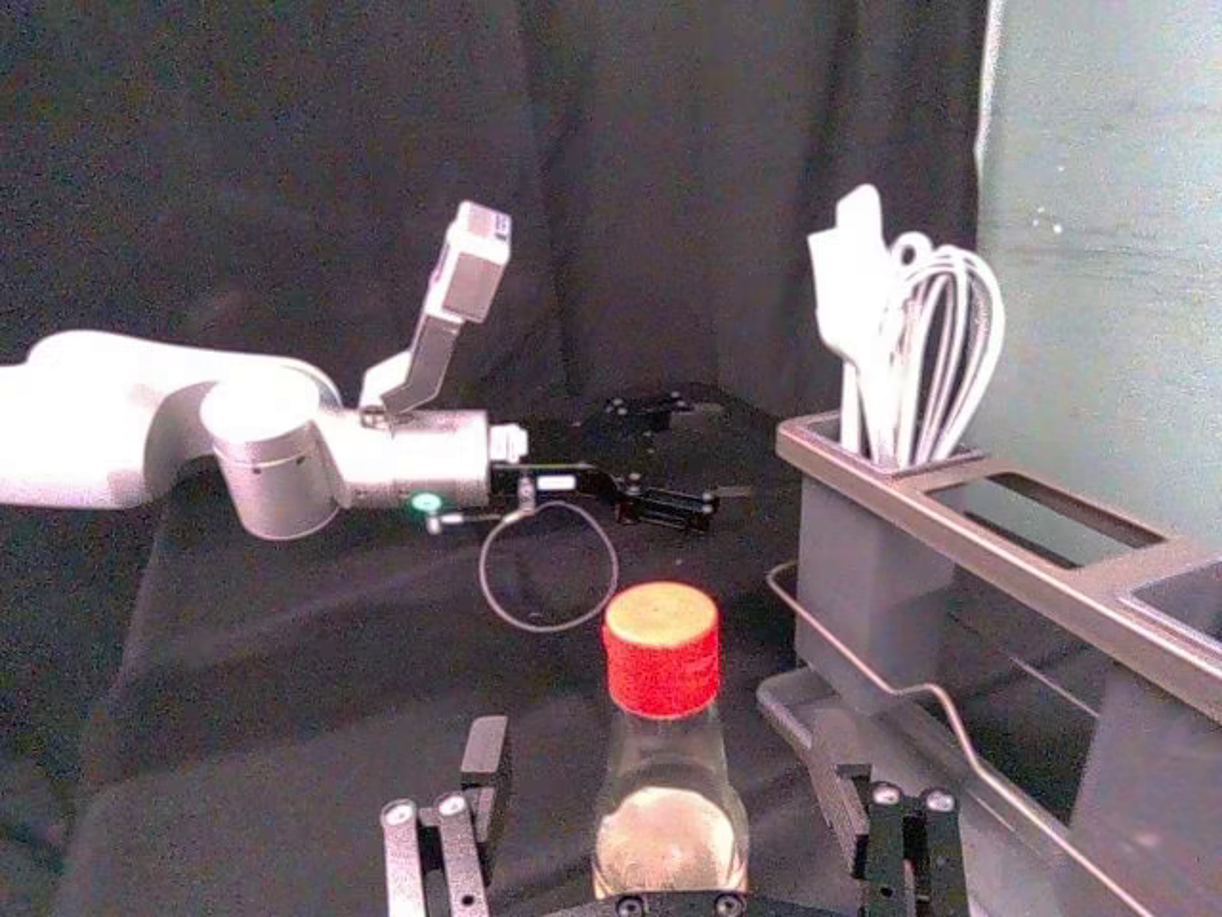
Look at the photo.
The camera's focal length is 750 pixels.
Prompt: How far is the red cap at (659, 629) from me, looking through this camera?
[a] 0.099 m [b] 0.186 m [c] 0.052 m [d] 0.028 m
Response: b

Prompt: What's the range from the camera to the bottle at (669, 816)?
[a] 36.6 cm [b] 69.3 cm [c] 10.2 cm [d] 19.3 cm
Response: d

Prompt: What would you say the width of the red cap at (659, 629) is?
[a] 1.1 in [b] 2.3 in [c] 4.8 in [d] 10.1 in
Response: a

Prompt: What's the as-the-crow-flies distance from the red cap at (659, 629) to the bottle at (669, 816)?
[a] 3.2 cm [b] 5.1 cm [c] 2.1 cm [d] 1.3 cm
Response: b

